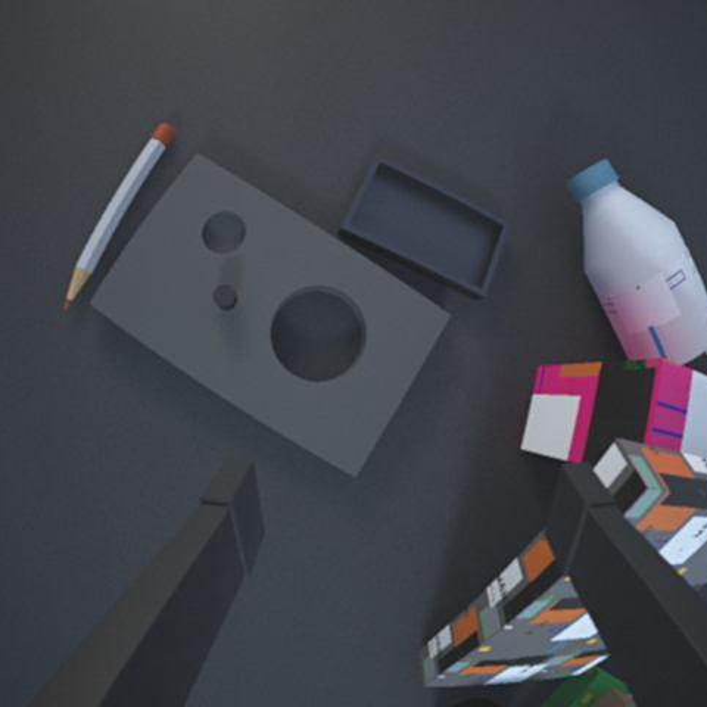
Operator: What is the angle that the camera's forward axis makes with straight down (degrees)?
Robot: About 10°
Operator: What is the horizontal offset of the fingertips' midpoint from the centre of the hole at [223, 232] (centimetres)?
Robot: About 11.5 cm
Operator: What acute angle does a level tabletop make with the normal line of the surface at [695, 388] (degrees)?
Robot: About 90°
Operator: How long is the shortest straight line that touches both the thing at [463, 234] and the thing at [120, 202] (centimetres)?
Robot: About 10.4 cm
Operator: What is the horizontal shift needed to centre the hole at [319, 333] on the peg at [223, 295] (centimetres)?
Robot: About 4.5 cm
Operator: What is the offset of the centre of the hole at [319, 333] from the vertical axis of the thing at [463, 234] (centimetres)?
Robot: About 7.9 cm
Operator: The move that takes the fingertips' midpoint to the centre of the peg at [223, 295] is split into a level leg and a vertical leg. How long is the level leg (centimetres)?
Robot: About 8.6 cm
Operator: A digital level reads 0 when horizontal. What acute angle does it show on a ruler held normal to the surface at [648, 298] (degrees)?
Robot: About 37°
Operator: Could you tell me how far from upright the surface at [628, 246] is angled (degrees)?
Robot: About 36°
